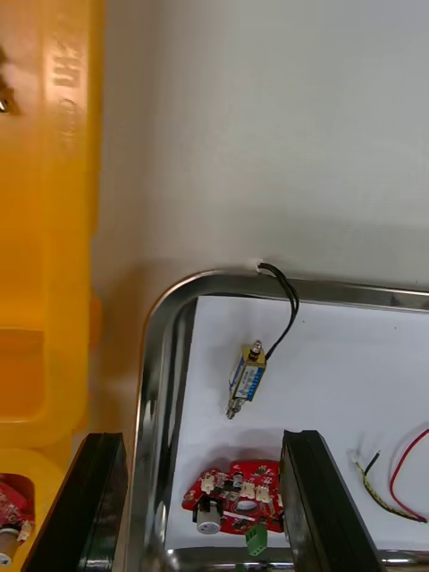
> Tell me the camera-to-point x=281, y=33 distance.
16.5 cm
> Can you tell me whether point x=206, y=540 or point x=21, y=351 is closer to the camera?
point x=21, y=351
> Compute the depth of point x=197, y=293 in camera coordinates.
17.6 cm
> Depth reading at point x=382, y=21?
16.8 cm
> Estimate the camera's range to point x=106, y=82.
16.5 cm
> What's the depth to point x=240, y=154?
18.1 cm
